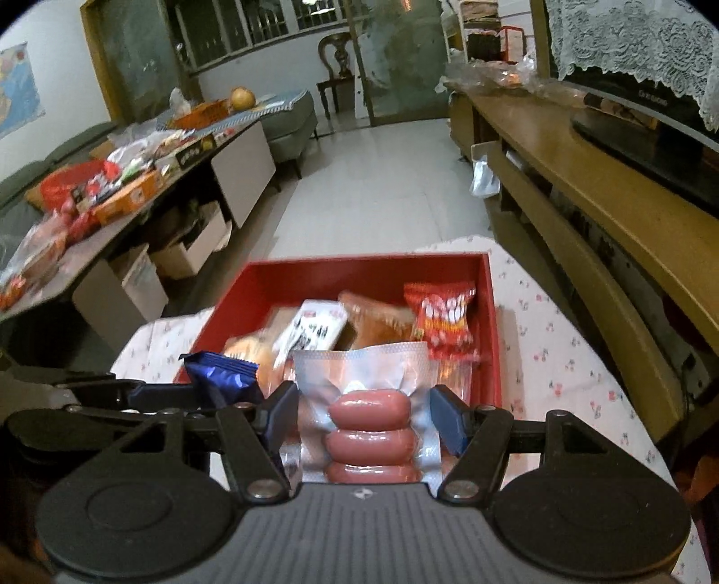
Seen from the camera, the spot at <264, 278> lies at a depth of 0.413 m.
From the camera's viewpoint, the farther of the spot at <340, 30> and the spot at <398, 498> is the spot at <340, 30>.
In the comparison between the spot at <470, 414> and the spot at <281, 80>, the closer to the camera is the spot at <470, 414>.
